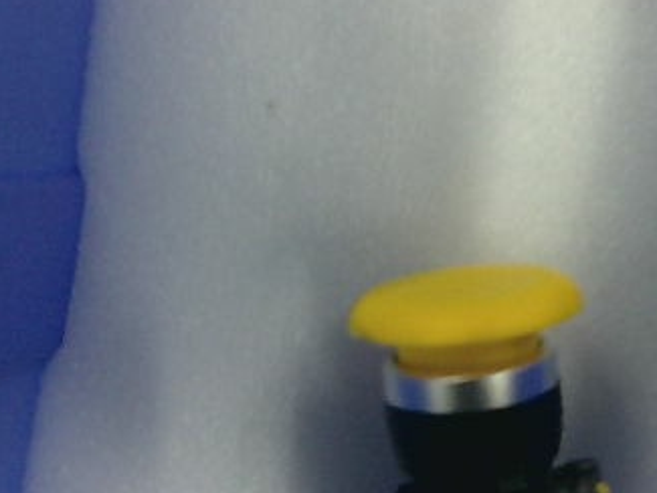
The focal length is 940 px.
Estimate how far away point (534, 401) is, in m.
0.148
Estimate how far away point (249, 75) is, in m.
0.174
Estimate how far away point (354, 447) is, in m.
0.178
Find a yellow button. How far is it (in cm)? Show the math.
Pixel: (470, 318)
Edges: (350, 328), (576, 311)
Size in the image = √((576 - 350)² + (328 - 311)²) = 227 px
Real size ≈ 3.9 cm
Distance = focal length · real size / size in the image = 940 · 3.9 / 227 = 16.1 cm
